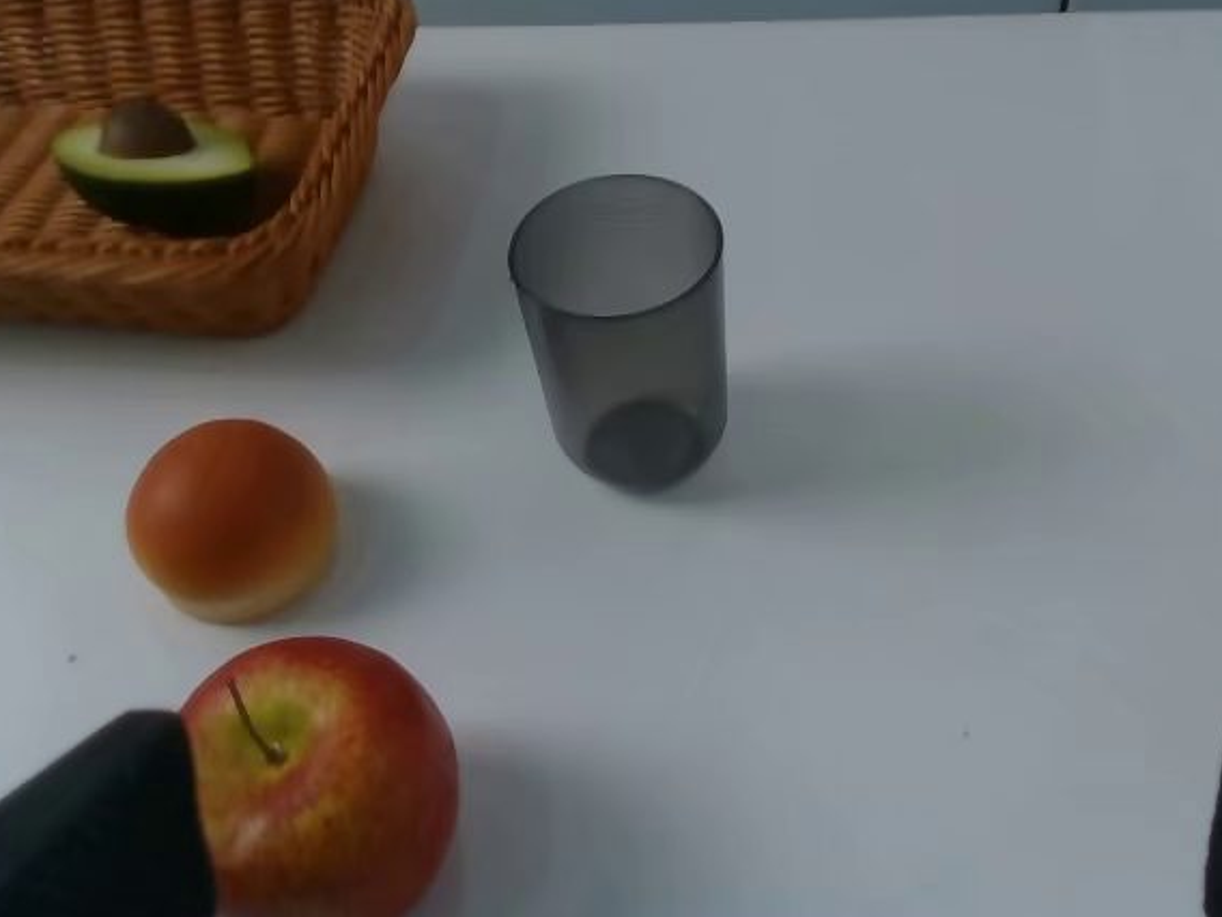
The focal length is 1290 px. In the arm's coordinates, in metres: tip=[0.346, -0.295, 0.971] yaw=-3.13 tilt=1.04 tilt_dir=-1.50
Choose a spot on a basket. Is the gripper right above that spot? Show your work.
Basket: pixel (300, 190)
Spot straight below the gripper: below the image
Error right in the image ~ -0.160 m
Error up in the image ~ 0.314 m
Image right, in the arm's axes = (cos(yaw), sin(yaw)) = (cos(-3.13), sin(-3.13)) = (-1.000, -0.012)
Image up, in the arm's axes = (-sin(yaw), cos(yaw)) = (0.012, -1.000)
Move = error right * image right + error up * image up = -0.160 * (-1.000, -0.012) + 0.314 * (0.012, -1.000) = (0.164, -0.312) m
Goal = tip + move = (0.346, -0.295) + (0.164, -0.312) = (0.510, -0.607) m
Length of the move = sqrt(0.164**2 + (-0.312)**2) = 0.352 m
Lined up (within 0.02 m)? 0.352 >= 0.02, so no
